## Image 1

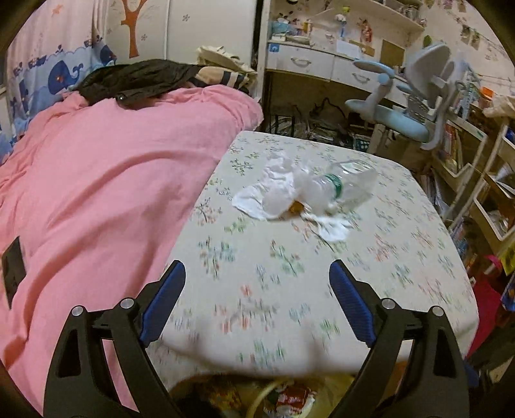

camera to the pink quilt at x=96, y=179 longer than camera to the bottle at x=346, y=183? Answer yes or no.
No

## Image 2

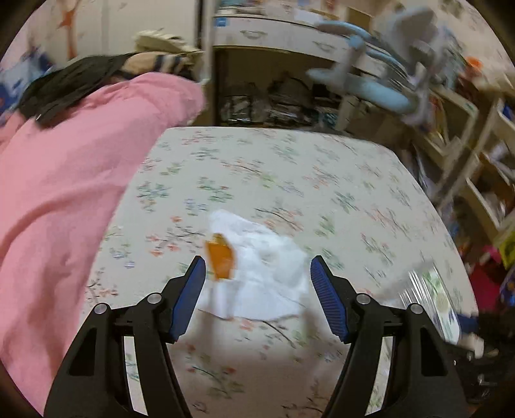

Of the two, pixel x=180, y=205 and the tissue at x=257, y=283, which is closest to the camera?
The tissue at x=257, y=283 is closest.

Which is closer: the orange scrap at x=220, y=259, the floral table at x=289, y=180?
The orange scrap is the nearer one.

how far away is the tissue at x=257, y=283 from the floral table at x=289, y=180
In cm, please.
About 15.0cm apart.

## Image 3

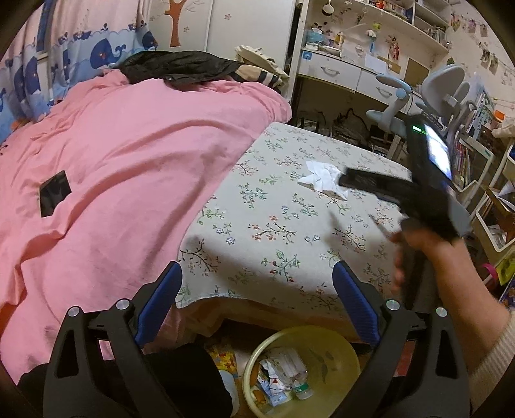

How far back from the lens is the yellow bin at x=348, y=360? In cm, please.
Somewhere near 27.0cm.

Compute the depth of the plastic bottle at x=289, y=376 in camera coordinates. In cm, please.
It's 35.3cm away.

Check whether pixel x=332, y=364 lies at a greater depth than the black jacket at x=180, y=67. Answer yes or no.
No

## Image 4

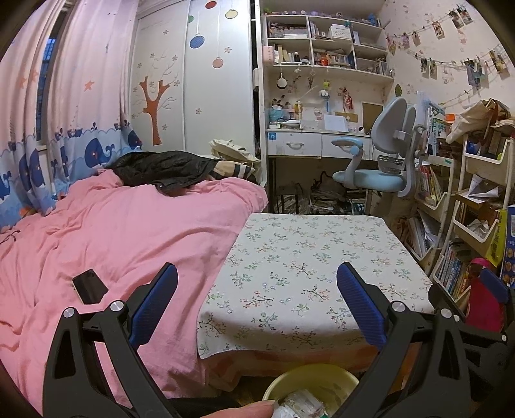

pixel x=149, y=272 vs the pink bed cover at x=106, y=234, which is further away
My answer is the pink bed cover at x=106, y=234.

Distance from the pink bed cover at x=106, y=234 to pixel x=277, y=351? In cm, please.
They're about 55.5cm apart.

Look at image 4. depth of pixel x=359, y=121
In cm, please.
Looks like 169.6cm.

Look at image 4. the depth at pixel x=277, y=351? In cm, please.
The depth is 29.7cm.

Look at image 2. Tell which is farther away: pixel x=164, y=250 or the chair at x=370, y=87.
The chair at x=370, y=87 is further away.

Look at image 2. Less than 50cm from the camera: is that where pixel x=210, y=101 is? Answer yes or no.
No

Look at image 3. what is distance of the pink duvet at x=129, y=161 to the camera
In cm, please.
That's 21.9cm.

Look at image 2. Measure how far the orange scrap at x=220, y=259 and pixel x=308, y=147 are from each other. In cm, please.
Around 25.4cm, point to point.

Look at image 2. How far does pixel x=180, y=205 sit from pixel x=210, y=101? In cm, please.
approx 104.1cm

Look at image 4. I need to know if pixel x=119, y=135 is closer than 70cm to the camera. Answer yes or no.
No

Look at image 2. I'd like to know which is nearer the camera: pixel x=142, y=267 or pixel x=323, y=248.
Pretty sure it's pixel x=142, y=267.

